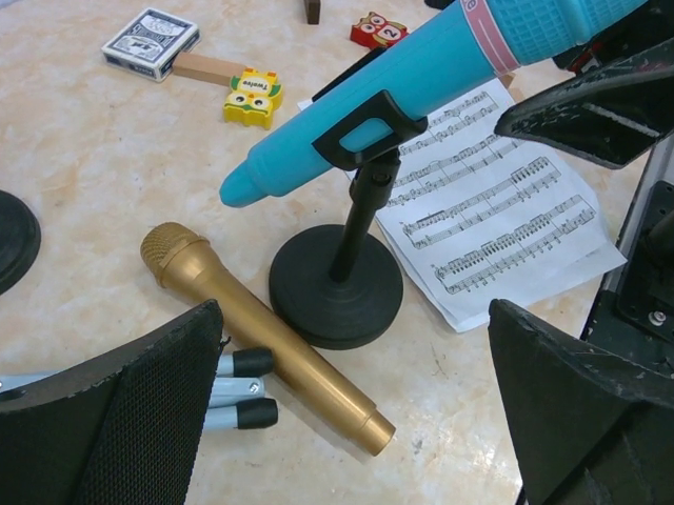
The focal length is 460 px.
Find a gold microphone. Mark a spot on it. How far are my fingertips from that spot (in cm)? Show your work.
Where the fingertips would meet: pixel (355, 311), depth ≈ 14.9 cm
Gold microphone: pixel (179, 257), depth ≈ 33.3 cm
Forward = object depth − fingertip depth = 33.3 − 14.9 = 18.4 cm
Right of the fingertips ≈ -12.9 cm
Down from the fingertips ≈ -1.6 cm
Distance = √(forward² + right² + down²) = √(18.4² + (-12.9)² + (-1.6)²) = 22.5 cm
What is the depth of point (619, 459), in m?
0.076
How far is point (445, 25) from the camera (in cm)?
17.7
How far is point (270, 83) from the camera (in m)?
0.482
